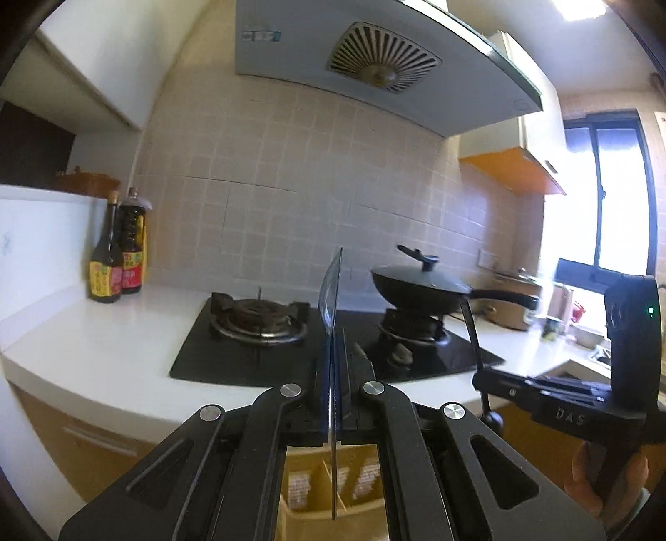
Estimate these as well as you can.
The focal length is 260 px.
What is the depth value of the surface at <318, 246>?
Approximately 0.86 metres.

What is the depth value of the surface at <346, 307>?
Approximately 0.88 metres.

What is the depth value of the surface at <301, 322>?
Approximately 0.59 metres.

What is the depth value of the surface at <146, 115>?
Approximately 0.54 metres.

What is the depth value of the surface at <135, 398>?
Approximately 0.22 metres.

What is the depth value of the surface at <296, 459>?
Approximately 0.19 metres.

